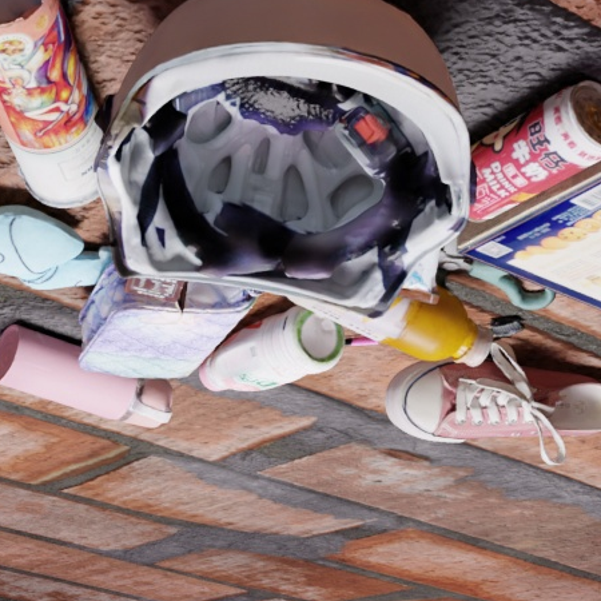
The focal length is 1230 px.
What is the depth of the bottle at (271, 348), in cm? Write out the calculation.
Edges: (198, 377), (342, 327)
Real size across the view ≈ 15.2 cm
Size in the image = √((342 − 198)² + (377 − 327)²) = 152 px
Distance = focal length × real size ÷ size in the image = 1230 × 15.2 ÷ 152 = 123.0 cm
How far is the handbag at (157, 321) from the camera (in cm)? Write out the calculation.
Edges: (81, 309), (228, 336)
Real size across the view ≈ 13.8 cm
Size in the image = √((228 − 81)² + (336 − 309)²) = 149 px
Distance = focal length × real size ÷ size in the image = 1230 × 13.8 ÷ 149 = 113.9 cm
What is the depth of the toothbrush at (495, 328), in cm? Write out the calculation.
Edges: (344, 342), (525, 324)
Real size across the view ≈ 17.8 cm
Size in the image = √((525 − 344)² + (342 − 324)²) = 182 px
Distance = focal length × real size ÷ size in the image = 1230 × 17.8 ÷ 182 = 120.3 cm
